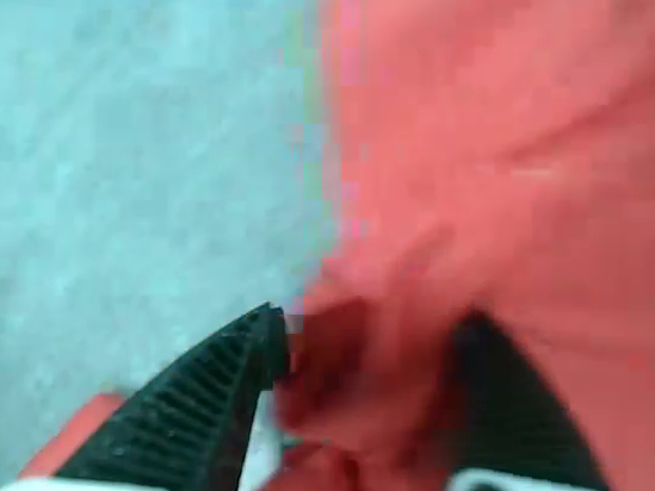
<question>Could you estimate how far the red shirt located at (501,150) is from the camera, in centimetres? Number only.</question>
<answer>11.5</answer>
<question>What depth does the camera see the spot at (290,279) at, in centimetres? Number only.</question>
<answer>13.0</answer>
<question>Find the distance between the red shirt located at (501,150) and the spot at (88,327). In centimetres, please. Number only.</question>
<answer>10.7</answer>
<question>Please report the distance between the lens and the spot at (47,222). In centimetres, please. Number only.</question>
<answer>12.6</answer>
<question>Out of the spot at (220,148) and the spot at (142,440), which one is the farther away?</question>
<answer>spot at (220,148)</answer>
